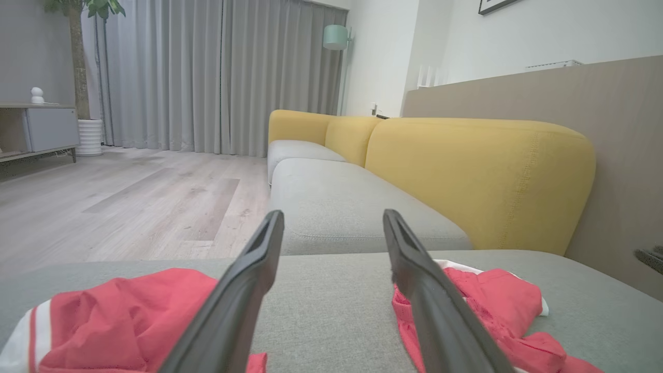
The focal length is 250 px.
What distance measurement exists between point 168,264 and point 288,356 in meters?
0.257

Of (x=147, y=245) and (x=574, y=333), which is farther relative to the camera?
(x=147, y=245)

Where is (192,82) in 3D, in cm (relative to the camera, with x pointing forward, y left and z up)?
(306.3, 170.9, 143.0)

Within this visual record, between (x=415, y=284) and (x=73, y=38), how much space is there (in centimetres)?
348.0

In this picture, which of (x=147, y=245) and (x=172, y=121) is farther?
(x=172, y=121)

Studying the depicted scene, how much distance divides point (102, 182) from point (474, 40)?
2.693m

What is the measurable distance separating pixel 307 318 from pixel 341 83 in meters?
3.581

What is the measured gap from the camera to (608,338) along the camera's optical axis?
0.300 m

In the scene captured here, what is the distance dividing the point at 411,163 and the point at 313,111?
8.697 ft

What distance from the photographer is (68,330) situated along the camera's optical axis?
18.6 cm

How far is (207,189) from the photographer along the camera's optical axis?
73.57 inches

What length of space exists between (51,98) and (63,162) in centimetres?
65.0

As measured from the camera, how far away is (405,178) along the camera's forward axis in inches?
47.06

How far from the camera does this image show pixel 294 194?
2.767 ft

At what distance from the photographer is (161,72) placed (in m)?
2.937

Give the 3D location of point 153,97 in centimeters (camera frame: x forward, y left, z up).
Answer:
(299.5, 216.7, 122.7)

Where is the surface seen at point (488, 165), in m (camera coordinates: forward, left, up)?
(0.765, -0.478, 0.103)

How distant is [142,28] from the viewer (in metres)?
2.772

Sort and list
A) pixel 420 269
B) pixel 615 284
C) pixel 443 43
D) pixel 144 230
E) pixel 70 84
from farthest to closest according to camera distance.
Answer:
pixel 70 84
pixel 443 43
pixel 144 230
pixel 615 284
pixel 420 269

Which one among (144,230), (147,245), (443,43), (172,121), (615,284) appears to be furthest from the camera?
(172,121)

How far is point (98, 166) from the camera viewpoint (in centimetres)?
211.5

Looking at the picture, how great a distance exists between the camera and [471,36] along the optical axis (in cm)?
158.0
